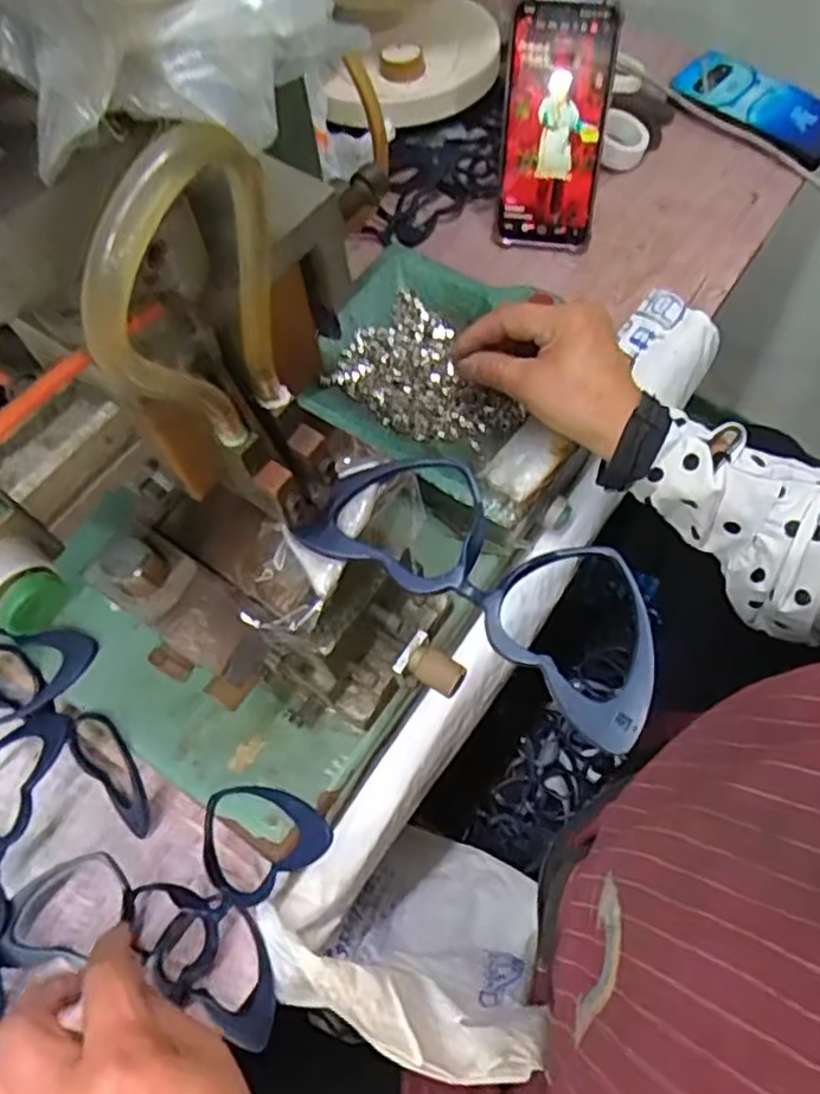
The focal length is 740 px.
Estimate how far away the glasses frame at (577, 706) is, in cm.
27.3
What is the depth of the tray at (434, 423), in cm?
47.6
